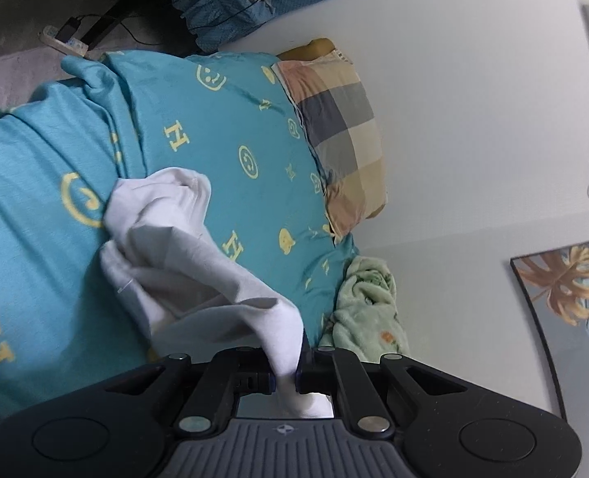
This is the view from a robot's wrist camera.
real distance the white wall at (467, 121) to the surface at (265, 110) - 102.0 cm
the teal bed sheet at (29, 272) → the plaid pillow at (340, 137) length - 108.6 cm
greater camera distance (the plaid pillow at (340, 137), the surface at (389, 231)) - the surface at (389, 231)
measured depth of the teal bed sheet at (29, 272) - 19.0 cm
